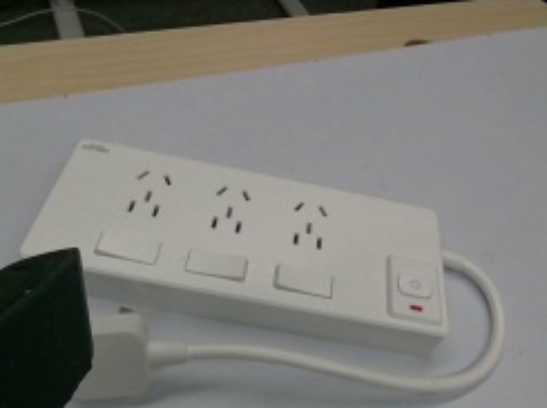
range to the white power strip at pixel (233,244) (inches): 9.9
